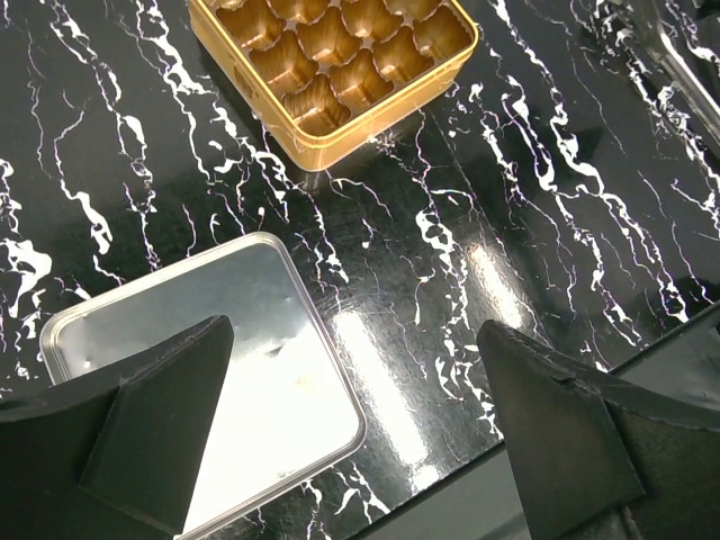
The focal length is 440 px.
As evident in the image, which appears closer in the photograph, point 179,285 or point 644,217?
point 179,285

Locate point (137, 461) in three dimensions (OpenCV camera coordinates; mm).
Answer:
(-45, 38, 87)

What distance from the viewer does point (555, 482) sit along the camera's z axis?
97 millimetres

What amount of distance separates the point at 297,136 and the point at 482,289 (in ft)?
0.654

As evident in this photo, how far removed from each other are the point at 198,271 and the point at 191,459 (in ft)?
0.798

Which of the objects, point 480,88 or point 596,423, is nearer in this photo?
point 596,423

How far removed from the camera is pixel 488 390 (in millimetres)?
366

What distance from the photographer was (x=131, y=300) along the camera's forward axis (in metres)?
0.326

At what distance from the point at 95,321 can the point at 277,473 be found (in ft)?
0.574

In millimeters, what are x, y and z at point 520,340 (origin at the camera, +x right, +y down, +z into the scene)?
(45, 19, 123)

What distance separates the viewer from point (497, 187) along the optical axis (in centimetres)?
40.2

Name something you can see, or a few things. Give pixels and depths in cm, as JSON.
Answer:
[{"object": "flat silver lid", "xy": [258, 304], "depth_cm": 34.3}]

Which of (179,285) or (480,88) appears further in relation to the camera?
(480,88)

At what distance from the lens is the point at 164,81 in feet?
1.195

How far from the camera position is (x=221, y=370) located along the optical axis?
0.139m

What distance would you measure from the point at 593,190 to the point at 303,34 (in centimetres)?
30.2

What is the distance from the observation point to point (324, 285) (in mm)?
357

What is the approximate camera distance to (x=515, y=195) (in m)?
0.404
